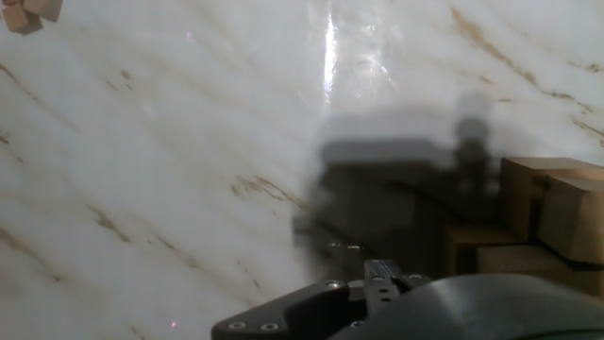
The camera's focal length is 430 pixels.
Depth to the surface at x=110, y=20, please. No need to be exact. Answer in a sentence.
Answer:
Measured from the camera, the surface at x=110, y=20 is 0.39 m away.
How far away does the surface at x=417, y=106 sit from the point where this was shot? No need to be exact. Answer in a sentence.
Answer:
The camera sees the surface at x=417, y=106 at a depth of 0.38 m.
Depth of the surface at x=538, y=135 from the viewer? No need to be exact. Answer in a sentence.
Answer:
From the viewpoint of this photo, the surface at x=538, y=135 is 0.38 m away.
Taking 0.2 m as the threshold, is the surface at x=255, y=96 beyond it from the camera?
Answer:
Yes.
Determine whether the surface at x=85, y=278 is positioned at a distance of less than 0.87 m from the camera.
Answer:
Yes.
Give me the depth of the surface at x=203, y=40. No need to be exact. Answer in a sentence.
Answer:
In camera coordinates, the surface at x=203, y=40 has a depth of 0.38 m.
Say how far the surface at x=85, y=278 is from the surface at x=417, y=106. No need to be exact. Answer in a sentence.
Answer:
The straight-line distance between the surface at x=85, y=278 and the surface at x=417, y=106 is 0.36 m.
